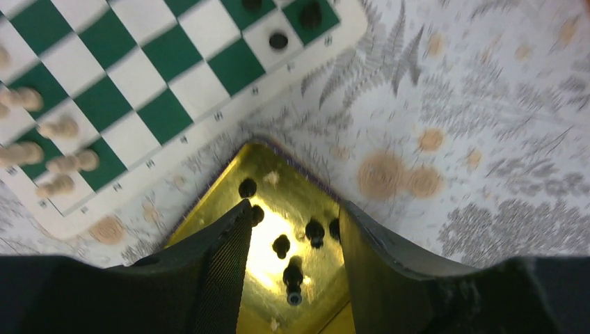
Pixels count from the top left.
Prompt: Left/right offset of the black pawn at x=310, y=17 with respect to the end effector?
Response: right by 11 mm

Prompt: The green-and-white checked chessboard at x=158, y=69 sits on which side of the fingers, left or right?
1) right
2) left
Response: 2) left

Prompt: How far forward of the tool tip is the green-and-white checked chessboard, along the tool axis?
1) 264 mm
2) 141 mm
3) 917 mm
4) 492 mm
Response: 2) 141 mm

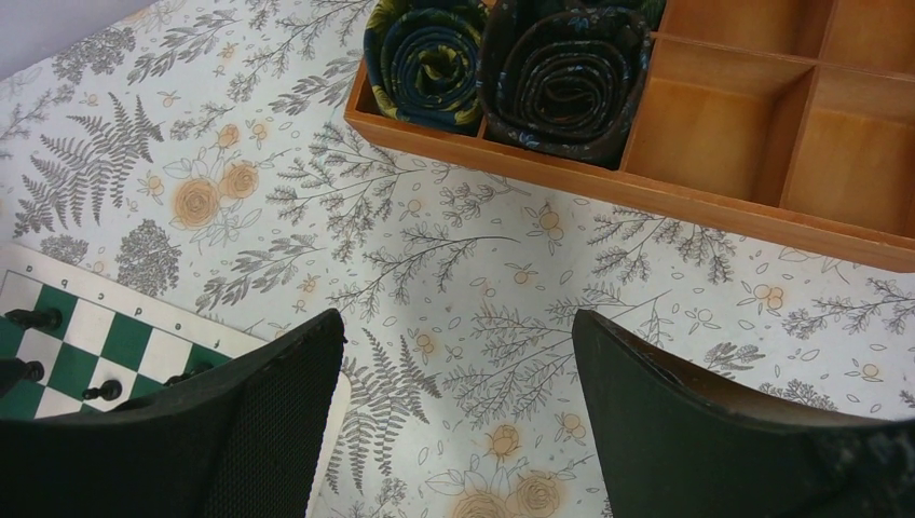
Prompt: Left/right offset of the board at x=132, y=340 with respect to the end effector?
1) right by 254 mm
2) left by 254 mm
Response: 2) left by 254 mm

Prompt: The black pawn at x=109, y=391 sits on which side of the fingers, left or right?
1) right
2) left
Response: 2) left

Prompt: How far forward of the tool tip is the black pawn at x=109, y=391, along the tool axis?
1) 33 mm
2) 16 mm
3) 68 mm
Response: 3) 68 mm

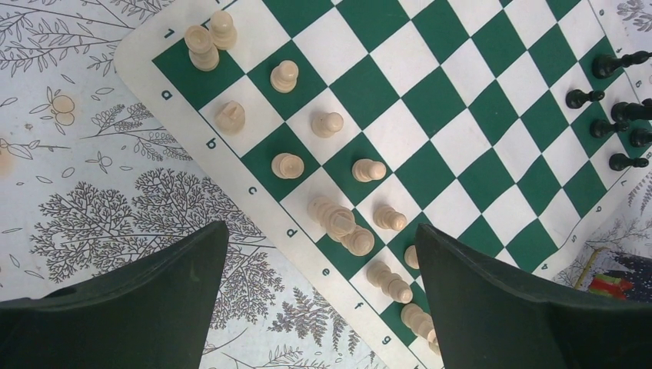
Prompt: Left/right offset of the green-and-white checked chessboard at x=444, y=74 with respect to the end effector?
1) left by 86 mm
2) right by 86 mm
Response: 2) right by 86 mm

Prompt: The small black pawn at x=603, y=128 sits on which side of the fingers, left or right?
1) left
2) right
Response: 2) right

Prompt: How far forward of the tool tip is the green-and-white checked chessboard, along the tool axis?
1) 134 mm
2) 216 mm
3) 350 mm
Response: 1) 134 mm

